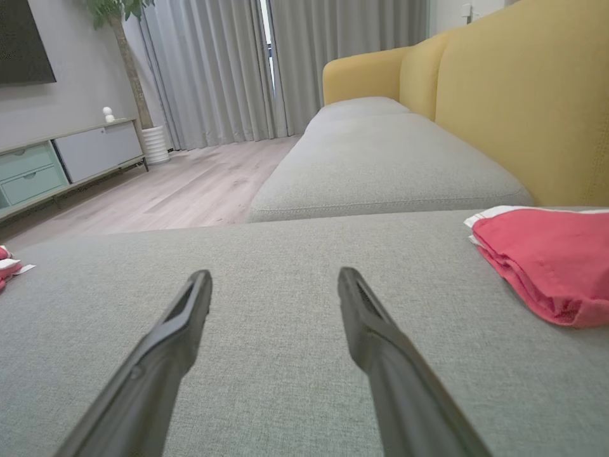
Locate a folded garment and estimate the distance from the camera (m). column 580, row 263, 0.24 meters
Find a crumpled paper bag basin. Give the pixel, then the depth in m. I'd need a view that shows the crumpled paper bag basin, and this one doesn't.
What distance is the spot at pixel column 332, row 99 from the camera at? Depth: 2.78 meters.
